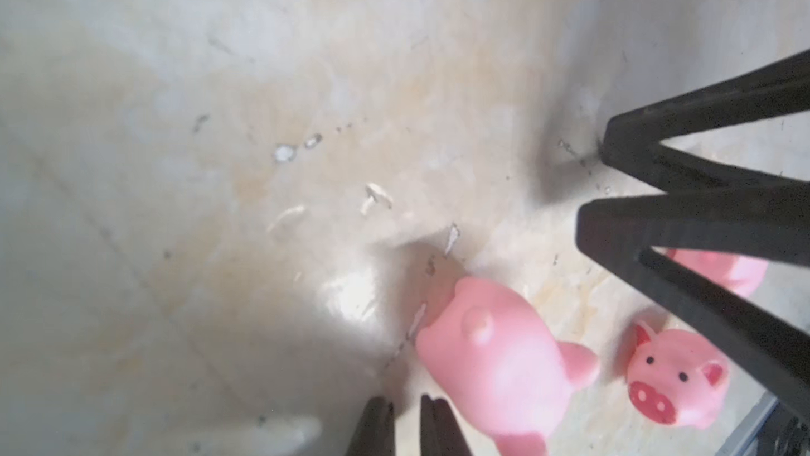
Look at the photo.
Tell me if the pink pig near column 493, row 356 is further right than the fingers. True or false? True.
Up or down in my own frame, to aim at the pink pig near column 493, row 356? Up.
